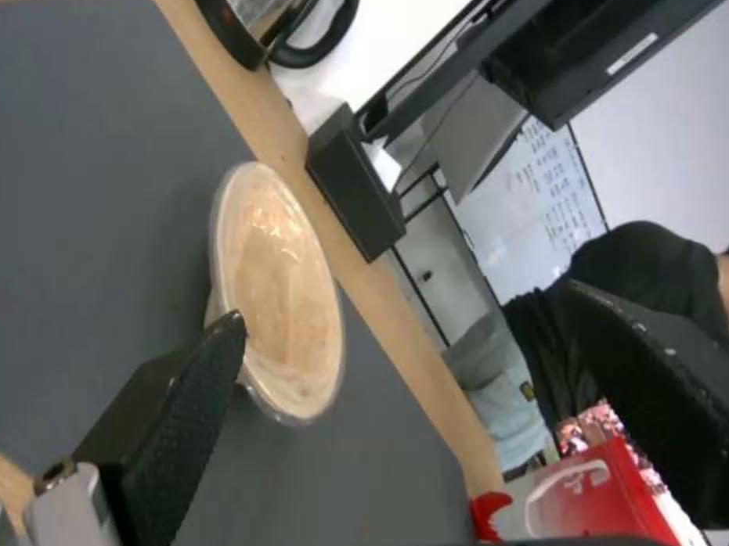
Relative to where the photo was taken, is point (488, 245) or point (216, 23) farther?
point (488, 245)

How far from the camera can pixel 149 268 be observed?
28.2 centimetres

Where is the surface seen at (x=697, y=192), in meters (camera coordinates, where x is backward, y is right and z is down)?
(-2.758, 2.451, -0.444)

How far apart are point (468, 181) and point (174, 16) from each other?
154.4 cm

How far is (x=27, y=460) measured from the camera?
174 mm

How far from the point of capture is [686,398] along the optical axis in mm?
74

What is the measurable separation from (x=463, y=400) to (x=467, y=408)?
0.02m

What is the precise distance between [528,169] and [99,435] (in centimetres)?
294.7

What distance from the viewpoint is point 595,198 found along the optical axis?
2.77 m

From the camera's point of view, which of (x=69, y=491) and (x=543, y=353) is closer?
(x=69, y=491)

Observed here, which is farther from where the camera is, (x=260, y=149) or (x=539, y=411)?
(x=539, y=411)

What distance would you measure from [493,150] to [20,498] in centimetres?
176.1

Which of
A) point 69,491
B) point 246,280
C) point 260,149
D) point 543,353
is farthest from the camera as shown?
point 543,353

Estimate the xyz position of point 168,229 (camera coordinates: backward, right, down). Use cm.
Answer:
(-31.6, -16.2, -2.7)

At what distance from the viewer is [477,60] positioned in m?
0.82

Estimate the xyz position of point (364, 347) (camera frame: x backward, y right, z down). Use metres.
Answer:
(-0.573, 0.000, 0.084)

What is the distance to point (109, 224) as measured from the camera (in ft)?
0.88

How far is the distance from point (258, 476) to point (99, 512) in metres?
0.25

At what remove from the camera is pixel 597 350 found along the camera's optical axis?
102 mm

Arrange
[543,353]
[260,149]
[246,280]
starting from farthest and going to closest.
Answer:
[543,353] → [260,149] → [246,280]

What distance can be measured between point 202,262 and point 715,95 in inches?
137.33

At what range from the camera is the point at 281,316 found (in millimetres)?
368

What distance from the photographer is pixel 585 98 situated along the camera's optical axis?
27.12 inches
